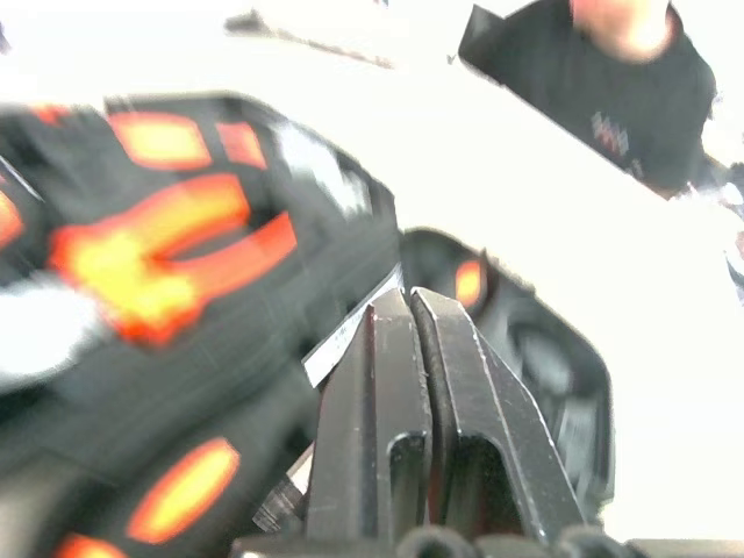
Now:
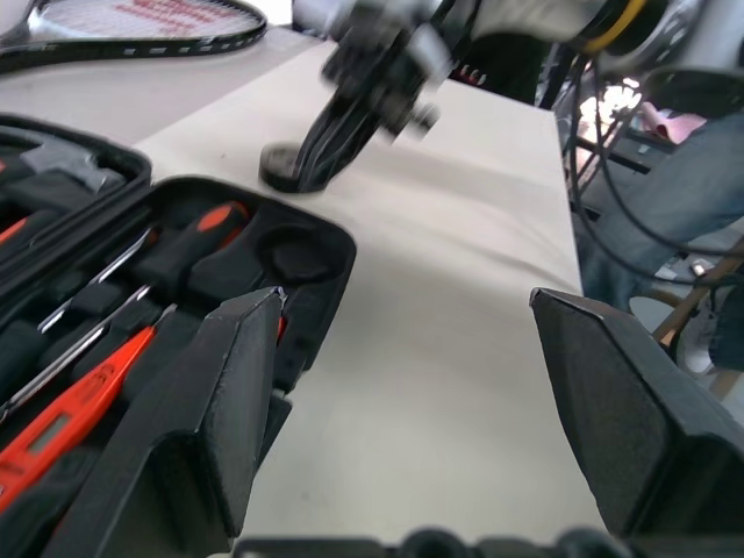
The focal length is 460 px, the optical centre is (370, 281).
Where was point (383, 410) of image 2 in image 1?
out of view
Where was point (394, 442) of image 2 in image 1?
out of view
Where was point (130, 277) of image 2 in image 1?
hidden
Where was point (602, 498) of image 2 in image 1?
on the gripper
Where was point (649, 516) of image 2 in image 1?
on the gripper
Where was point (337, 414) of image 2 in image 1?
out of view
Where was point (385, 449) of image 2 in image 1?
out of view
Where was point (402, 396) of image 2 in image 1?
out of view
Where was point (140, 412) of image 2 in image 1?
on the gripper
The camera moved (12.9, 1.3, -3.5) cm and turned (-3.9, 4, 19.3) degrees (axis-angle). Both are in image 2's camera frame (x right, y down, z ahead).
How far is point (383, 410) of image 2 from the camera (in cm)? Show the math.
In image 1: out of view, so can't triangulate
Estimated depth ~ 22.6 cm
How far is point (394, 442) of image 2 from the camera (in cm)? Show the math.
In image 1: out of view, so can't triangulate
Estimated depth ~ 21.5 cm
